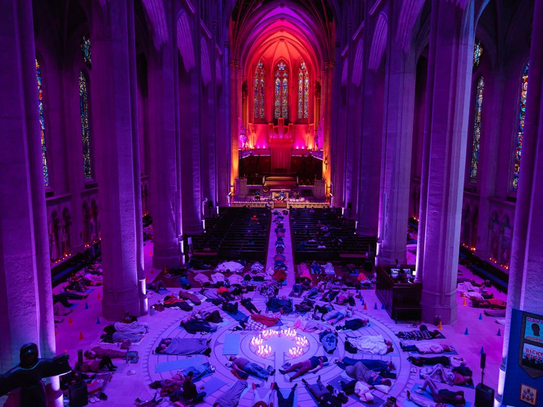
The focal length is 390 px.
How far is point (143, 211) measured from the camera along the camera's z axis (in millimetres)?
30242

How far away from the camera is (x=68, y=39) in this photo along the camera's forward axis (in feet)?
63.3

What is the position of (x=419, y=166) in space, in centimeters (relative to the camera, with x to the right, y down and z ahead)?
(1096, -274, 2887)

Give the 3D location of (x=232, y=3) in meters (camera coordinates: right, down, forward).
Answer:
(-3.16, -16.42, 32.35)

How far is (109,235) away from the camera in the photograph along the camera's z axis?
517 inches

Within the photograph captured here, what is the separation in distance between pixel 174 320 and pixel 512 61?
60.2 ft

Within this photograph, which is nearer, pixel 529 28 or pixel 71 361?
pixel 71 361

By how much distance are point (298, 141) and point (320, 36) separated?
17.1 m

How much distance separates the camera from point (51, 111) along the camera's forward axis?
62.0ft

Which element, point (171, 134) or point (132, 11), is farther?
point (171, 134)

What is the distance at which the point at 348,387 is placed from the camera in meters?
9.41

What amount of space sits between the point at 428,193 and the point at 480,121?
32.6ft

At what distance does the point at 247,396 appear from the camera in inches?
364

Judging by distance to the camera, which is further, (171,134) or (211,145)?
(211,145)

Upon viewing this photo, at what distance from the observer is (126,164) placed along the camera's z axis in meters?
13.1

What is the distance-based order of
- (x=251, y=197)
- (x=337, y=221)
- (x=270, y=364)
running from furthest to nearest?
(x=251, y=197) > (x=337, y=221) > (x=270, y=364)

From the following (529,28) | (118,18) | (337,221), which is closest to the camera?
(118,18)

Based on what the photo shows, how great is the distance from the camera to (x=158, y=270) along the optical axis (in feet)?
60.3

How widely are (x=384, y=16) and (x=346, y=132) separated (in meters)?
11.3

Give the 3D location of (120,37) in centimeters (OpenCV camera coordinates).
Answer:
(-482, -528, 1267)

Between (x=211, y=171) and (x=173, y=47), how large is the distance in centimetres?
1243

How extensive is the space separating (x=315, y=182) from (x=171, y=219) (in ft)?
82.9

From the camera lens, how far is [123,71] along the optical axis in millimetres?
12852
